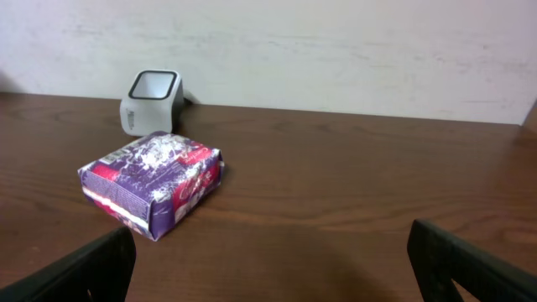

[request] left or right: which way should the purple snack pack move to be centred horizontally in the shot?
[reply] right
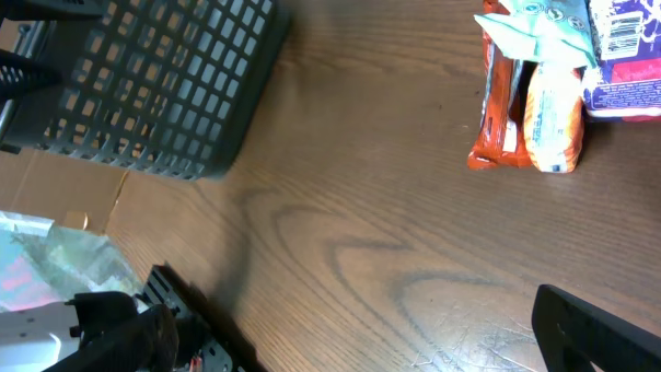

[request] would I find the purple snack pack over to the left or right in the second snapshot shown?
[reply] right
